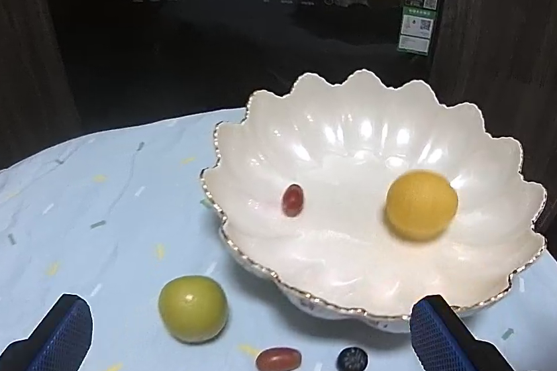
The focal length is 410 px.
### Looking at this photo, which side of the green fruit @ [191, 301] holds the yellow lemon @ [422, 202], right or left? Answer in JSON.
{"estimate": "right"}

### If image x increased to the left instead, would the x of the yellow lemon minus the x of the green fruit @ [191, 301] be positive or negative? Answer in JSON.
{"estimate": "negative"}

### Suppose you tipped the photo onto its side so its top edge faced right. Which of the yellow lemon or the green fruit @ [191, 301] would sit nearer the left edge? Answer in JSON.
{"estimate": "the green fruit"}

